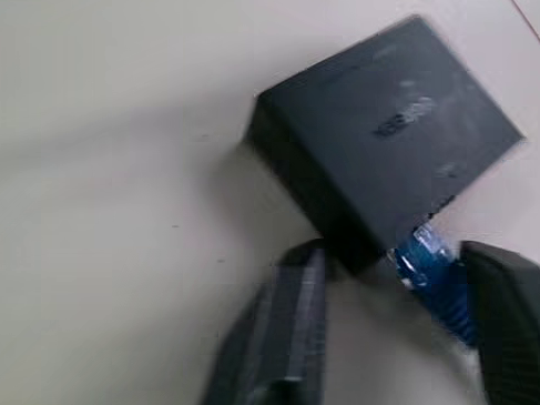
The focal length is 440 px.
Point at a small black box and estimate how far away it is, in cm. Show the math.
Pixel: (377, 133)
Edges: (318, 64), (439, 207)
Size in the image = sqrt((439 - 318)**2 + (207 - 64)**2) = 187 px
True size ~ 4.2 cm
Depth = focal length * true size / size in the image = 440 * 4.2 / 187 = 9.9 cm
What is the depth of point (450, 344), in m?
0.104
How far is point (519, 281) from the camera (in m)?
0.075
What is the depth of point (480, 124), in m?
0.109
